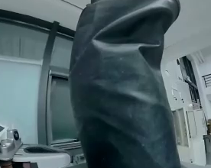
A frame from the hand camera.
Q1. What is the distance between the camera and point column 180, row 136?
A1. 0.96 meters

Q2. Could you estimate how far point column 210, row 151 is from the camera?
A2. 1.78 meters

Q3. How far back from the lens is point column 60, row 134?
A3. 1.29 meters

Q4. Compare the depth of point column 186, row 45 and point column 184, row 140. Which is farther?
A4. Point column 186, row 45

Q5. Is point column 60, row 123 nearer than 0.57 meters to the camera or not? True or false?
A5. False

